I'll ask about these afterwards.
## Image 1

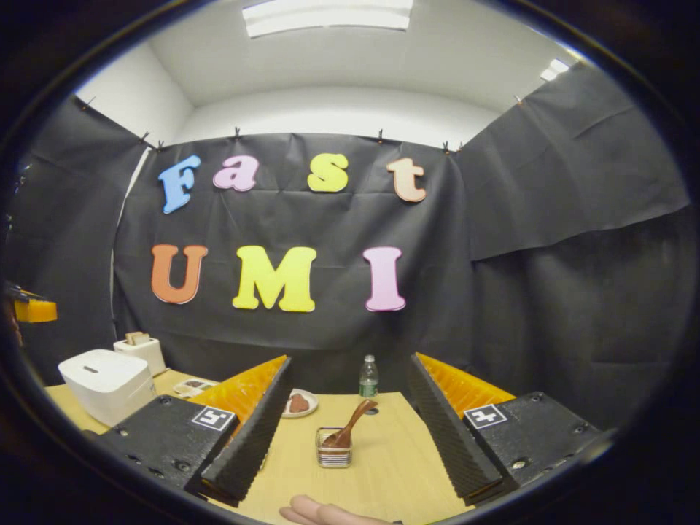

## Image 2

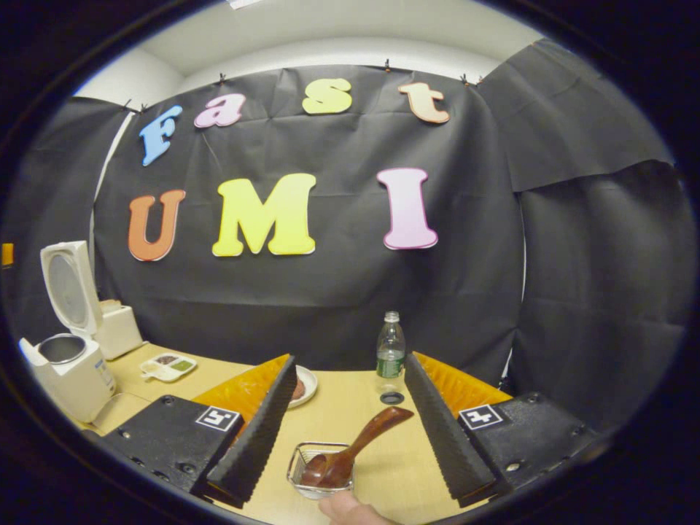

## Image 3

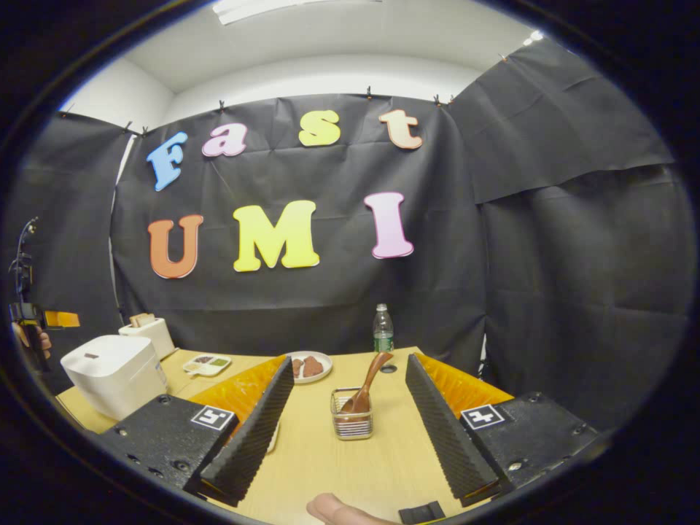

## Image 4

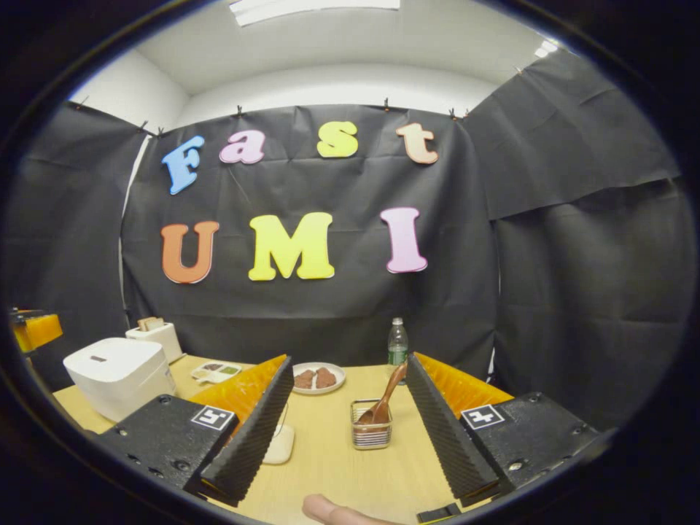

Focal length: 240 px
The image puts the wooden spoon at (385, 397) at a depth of 40 cm.
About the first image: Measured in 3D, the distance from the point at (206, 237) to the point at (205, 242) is 3 cm.
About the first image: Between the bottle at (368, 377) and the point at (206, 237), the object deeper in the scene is the point at (206, 237).
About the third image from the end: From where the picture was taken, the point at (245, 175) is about 73 cm away.
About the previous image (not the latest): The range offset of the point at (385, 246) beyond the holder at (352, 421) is 60 cm.
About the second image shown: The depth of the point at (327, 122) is 75 cm.
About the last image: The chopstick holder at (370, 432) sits 33 cm from the camera.
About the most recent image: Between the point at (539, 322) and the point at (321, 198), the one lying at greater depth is the point at (321, 198).
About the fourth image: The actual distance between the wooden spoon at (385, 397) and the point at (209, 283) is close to 85 cm.
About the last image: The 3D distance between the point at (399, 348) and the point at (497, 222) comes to 79 cm.
